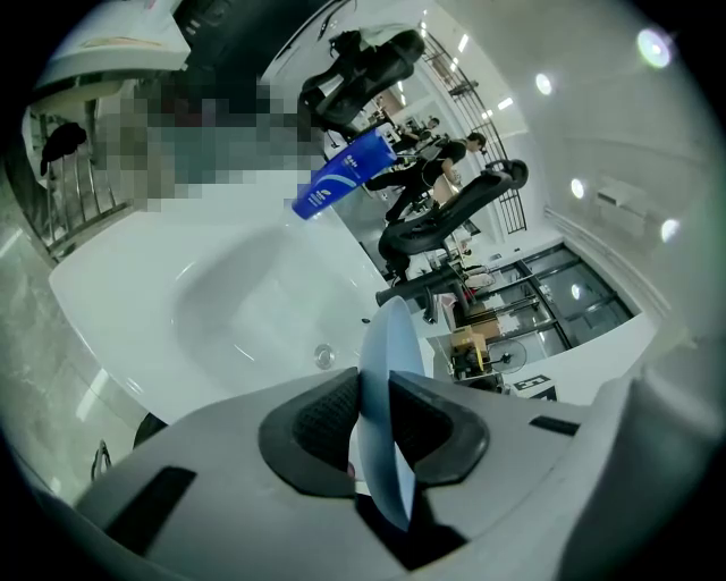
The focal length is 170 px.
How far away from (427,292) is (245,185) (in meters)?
0.364

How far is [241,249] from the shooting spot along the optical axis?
0.616 ft

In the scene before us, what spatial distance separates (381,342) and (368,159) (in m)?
0.223

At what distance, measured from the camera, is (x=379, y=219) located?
6.674 feet

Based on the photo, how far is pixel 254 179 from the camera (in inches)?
8.22

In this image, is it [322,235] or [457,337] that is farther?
[457,337]

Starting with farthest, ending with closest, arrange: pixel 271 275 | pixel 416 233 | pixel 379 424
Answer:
pixel 416 233, pixel 271 275, pixel 379 424

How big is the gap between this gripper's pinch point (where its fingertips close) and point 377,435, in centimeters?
4.7

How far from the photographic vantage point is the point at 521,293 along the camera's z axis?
3.768 meters

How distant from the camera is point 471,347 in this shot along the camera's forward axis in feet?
9.546

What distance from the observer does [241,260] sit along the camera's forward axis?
188 mm

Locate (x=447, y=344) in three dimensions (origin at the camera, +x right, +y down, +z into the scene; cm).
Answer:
(149.4, 104.4, 293.9)

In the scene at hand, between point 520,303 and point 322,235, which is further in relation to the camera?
point 520,303

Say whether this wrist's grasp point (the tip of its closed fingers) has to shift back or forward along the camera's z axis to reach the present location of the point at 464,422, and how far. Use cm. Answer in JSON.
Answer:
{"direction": "back", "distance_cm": 5.6}

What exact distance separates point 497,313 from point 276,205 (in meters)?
5.174

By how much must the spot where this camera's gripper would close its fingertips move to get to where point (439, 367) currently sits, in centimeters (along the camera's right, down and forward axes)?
(106.7, 111.9, 219.9)

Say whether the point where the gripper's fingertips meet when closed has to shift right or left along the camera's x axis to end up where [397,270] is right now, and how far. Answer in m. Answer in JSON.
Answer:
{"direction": "right", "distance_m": 0.146}

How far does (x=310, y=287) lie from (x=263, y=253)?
9.8 centimetres

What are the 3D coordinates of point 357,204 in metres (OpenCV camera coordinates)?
(-0.101, -0.896, 1.718)

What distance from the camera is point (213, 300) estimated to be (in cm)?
15.1

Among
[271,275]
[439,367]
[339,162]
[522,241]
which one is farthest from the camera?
[522,241]

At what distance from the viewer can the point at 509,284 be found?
13.604 ft

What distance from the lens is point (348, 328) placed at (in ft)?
1.117

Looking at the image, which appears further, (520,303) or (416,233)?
(520,303)

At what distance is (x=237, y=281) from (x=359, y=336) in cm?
24.8

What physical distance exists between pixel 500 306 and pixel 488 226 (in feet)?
9.167

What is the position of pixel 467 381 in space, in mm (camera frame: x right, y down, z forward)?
(1790, 1666, 2572)
